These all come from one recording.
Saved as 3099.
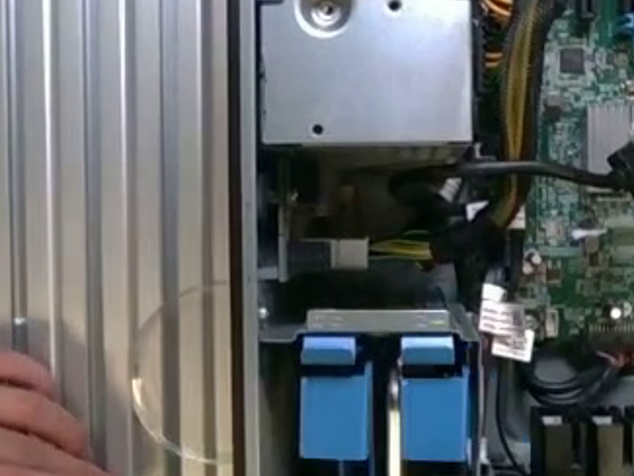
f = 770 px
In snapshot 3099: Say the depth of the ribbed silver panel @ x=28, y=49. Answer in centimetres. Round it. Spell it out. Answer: Forty-two centimetres.
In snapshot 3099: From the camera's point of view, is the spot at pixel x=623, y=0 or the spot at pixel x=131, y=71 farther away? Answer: The spot at pixel x=131, y=71.
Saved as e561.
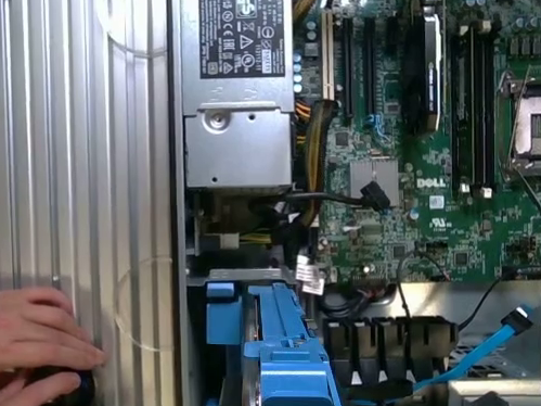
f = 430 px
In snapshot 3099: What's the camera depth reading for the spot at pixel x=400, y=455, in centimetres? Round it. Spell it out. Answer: Twenty-five centimetres.
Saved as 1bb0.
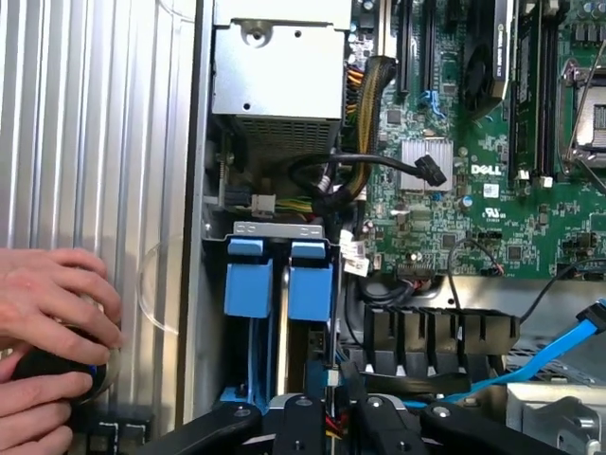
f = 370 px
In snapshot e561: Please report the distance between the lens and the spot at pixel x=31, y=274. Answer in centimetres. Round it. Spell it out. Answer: Forty-two centimetres.
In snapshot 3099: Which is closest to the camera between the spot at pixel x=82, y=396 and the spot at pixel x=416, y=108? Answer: The spot at pixel x=416, y=108.
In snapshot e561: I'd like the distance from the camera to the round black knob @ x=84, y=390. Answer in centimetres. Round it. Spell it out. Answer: Thirty-eight centimetres.
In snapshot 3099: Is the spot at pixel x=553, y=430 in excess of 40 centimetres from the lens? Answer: No.
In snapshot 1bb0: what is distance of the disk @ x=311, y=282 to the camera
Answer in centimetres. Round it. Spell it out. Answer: Nineteen centimetres.
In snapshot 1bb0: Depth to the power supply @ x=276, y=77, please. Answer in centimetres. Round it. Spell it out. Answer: Eighteen centimetres.
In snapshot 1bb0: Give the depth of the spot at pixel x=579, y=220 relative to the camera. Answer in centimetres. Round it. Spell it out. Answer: Thirty-three centimetres.
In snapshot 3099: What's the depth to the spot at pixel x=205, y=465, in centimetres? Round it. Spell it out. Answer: Forty-two centimetres.
